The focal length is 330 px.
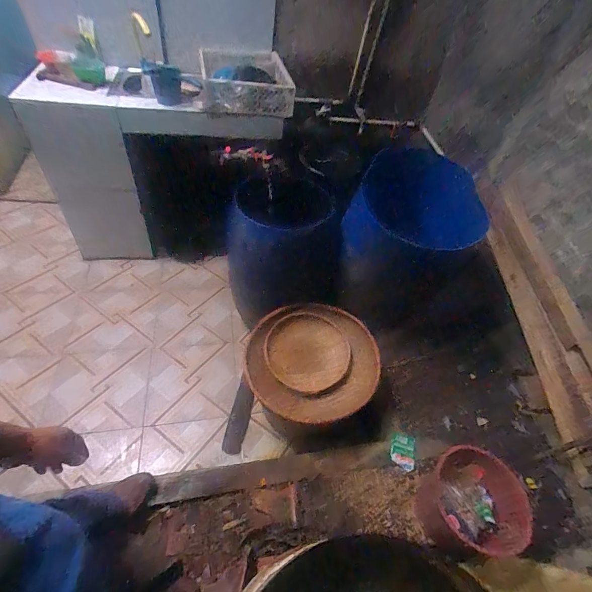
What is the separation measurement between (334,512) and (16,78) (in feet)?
7.232

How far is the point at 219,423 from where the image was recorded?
1.425 metres

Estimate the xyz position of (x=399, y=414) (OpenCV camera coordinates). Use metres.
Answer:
(0.524, 0.598, 1.659)

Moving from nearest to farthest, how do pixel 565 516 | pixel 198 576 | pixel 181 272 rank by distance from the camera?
1. pixel 198 576
2. pixel 565 516
3. pixel 181 272

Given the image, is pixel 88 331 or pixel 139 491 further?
pixel 88 331

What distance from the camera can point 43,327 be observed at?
1591 mm

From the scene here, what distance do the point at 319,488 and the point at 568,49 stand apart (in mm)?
2059

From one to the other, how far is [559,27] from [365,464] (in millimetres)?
1979

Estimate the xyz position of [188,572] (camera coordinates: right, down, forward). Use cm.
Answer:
(-32.9, 84.4, 100.4)

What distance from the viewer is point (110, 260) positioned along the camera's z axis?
1891 mm

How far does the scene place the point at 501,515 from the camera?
103.2 centimetres

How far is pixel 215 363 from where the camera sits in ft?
5.331

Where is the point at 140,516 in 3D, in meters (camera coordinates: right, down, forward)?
(-0.501, 0.711, 1.062)

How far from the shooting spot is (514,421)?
1.511 m

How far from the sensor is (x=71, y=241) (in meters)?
1.941

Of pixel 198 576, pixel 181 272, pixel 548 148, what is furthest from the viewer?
pixel 181 272

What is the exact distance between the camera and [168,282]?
1.899 metres

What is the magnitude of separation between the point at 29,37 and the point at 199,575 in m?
2.015

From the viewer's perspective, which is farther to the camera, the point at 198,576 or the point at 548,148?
the point at 548,148

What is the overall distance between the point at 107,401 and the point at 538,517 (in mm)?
1815

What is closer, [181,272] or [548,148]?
[548,148]

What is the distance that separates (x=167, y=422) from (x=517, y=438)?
1.549 metres

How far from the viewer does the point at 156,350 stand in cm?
163.1
